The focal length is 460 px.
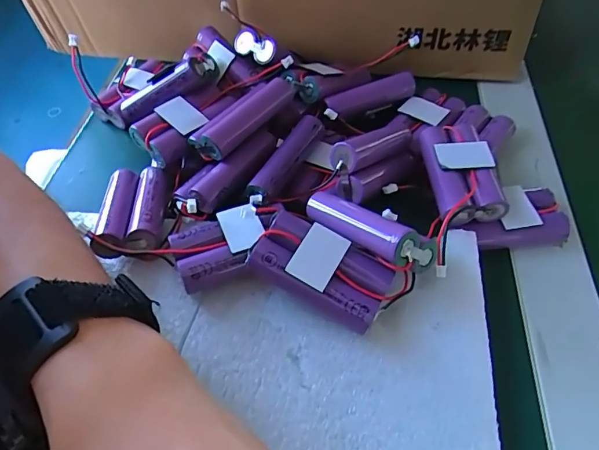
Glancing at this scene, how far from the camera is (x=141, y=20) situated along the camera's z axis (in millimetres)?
357

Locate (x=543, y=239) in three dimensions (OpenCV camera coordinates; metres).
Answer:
(0.137, 0.008, 0.260)

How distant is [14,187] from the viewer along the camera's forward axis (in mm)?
243

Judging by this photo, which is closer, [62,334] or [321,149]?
[62,334]

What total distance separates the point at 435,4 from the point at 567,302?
0.204 metres

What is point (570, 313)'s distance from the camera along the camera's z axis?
241 mm

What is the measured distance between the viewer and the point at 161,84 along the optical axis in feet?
1.001

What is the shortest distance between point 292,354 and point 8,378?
0.383 feet

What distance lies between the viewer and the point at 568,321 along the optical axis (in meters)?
0.238

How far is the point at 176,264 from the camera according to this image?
0.232 metres

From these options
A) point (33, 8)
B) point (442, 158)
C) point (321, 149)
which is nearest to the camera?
point (442, 158)

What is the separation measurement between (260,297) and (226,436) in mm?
100

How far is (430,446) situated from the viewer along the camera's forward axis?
19.2 cm

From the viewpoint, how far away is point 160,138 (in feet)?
0.964

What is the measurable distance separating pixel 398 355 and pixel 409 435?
3.6 centimetres

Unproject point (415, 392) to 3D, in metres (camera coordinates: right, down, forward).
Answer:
(0.052, 0.076, 0.208)

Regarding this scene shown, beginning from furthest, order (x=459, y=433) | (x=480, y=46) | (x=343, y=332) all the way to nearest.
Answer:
(x=480, y=46), (x=343, y=332), (x=459, y=433)

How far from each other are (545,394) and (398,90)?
0.208m

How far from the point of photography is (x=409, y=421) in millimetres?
200

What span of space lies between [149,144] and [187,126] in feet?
0.087

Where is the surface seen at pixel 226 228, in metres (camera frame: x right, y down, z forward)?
(-0.039, 0.002, 0.244)

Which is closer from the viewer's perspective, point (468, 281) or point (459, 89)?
point (468, 281)

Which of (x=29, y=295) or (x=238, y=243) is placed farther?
(x=238, y=243)
